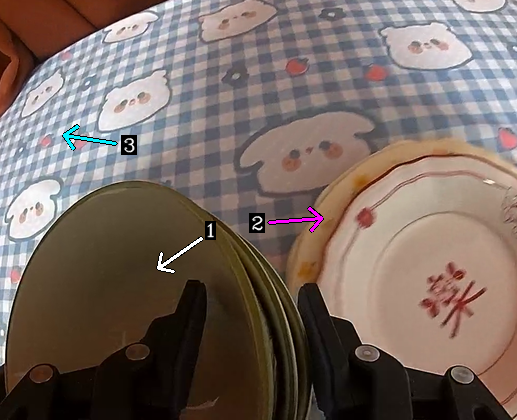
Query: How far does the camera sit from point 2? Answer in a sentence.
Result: I'd estimate 7.9 inches.
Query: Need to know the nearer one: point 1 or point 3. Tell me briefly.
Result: point 1
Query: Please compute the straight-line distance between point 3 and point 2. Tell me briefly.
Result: About 13.8 inches apart.
